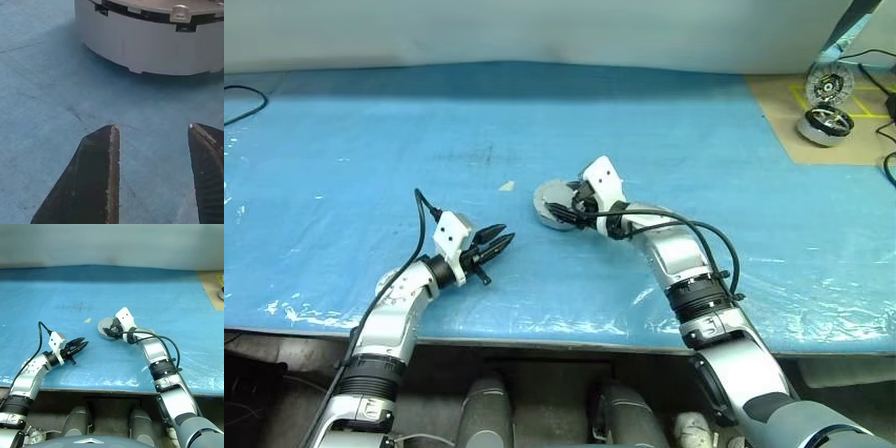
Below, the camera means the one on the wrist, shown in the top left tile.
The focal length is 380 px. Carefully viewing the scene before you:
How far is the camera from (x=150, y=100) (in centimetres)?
16.4

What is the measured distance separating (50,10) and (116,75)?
75 mm

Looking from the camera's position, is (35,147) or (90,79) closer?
(35,147)

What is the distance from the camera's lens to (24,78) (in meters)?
0.173

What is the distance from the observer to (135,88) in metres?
0.170

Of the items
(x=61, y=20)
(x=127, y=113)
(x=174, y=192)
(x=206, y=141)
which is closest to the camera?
(x=206, y=141)

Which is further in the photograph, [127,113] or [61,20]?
[61,20]

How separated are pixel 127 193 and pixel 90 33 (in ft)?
0.253

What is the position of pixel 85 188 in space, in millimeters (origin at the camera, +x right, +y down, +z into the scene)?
(-5, 15, 72)

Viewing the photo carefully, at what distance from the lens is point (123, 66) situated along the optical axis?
165 millimetres

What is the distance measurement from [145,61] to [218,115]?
0.038m

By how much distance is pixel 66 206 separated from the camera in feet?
0.228

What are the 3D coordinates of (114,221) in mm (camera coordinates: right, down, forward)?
(1, 19, 66)

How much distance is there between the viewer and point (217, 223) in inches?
2.99

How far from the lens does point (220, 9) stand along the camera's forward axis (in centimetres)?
14.2

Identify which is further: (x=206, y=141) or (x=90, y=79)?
(x=90, y=79)

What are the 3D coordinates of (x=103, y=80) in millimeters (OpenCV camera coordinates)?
(-3, -14, 174)

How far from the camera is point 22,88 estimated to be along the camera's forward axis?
0.552 feet

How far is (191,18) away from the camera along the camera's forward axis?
5.62 inches

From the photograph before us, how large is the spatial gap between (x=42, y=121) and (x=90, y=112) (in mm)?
20

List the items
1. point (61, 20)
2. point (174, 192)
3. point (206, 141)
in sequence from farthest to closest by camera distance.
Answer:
point (61, 20) > point (174, 192) > point (206, 141)

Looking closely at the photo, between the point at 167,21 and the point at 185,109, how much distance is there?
39mm
